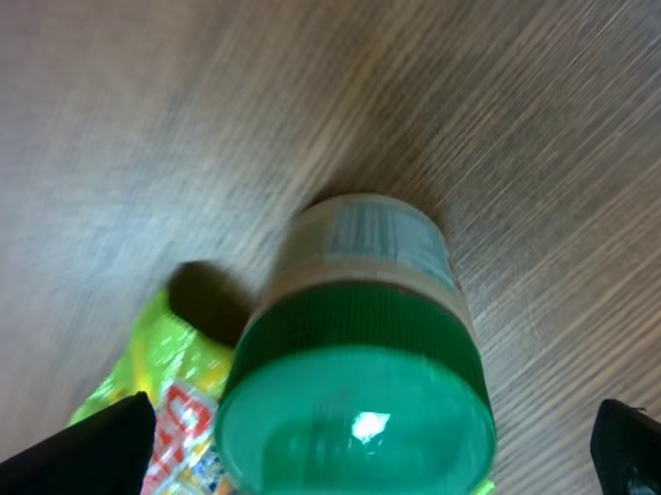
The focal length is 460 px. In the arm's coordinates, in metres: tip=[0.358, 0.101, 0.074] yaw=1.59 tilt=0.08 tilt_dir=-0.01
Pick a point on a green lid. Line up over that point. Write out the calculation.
Green lid: pixel (356, 426)
Spot straight below the gripper: (372, 400)
Offset right in the image ≈ -0.003 m
Offset up in the image ≈ -0.008 m
Image right, in the arm's axes = (cos(yaw), sin(yaw)) = (cos(1.59), sin(1.59)) = (-0.019, 1.000)
Image up, in the arm's axes = (-sin(yaw), cos(yaw)) = (-1.000, -0.019)
Move = offset right * image right + offset up * image up = -0.003 * (-0.019, 1.000) + (-0.008) * (-1.000, -0.019) = (0.008, -0.003) m
Target = tip + move = (0.358, 0.101) + (0.008, -0.003) = (0.366, 0.098) m
Length of the move = sqrt(0.008^2 + (-0.003)^2) = 0.009 m
Lined up before the move (within 0.02 m)? 0.009 < 0.02, so yes
